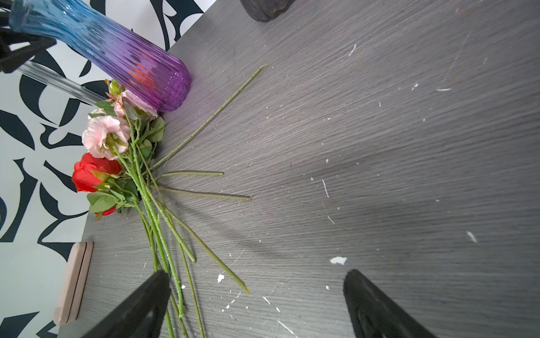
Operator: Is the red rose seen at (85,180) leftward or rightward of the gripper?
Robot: left
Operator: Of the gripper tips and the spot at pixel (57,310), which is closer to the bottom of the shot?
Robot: the spot at pixel (57,310)
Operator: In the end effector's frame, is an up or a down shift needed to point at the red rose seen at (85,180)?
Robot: down
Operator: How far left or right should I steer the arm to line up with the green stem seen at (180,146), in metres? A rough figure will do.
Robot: left by 0.14 m
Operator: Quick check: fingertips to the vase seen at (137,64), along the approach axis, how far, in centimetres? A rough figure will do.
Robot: 31 cm
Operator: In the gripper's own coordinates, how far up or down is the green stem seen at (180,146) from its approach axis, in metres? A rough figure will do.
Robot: down by 0.03 m
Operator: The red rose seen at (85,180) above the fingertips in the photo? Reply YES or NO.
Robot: YES
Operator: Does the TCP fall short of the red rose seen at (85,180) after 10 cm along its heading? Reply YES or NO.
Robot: YES
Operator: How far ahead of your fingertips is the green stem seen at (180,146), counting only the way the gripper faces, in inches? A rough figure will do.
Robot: 11 in
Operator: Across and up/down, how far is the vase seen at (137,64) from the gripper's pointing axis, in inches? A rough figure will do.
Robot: left by 8 in / up by 4 in
